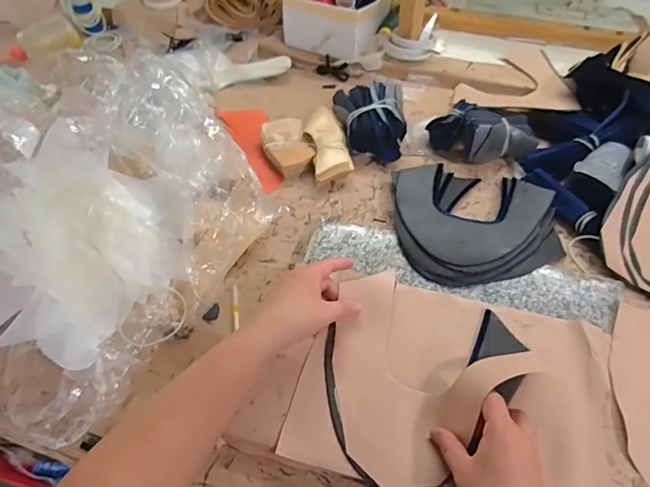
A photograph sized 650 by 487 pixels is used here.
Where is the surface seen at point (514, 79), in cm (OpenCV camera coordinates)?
(35.7, -30.7, 79.6)

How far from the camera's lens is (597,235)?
1.814ft

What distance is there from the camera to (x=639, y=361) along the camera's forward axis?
1.477 feet

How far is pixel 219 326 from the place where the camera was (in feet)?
1.747

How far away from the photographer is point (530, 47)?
849mm

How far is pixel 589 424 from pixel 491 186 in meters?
0.365

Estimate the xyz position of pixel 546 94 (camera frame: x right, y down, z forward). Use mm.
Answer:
(397, -266, 753)

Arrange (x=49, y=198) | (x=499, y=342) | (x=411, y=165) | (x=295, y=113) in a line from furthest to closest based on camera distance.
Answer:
(x=295, y=113), (x=411, y=165), (x=49, y=198), (x=499, y=342)

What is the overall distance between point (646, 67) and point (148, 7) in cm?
96.8

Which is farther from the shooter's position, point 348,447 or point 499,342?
point 499,342

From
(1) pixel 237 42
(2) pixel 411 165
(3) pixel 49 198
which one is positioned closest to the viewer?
(3) pixel 49 198

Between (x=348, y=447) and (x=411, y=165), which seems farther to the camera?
(x=411, y=165)

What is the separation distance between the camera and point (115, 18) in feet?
3.188

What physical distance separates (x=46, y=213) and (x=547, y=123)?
715 mm

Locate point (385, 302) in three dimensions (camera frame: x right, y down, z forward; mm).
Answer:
(70, 68, 495)

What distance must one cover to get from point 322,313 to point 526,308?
0.242 meters

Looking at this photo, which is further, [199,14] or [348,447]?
[199,14]

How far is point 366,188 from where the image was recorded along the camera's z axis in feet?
2.176

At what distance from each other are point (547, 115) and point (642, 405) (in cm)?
47.3

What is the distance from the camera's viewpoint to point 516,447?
0.335 m

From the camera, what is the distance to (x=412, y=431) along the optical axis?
411 mm

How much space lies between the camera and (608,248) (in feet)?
1.762

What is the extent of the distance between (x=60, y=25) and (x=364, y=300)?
82.6 centimetres
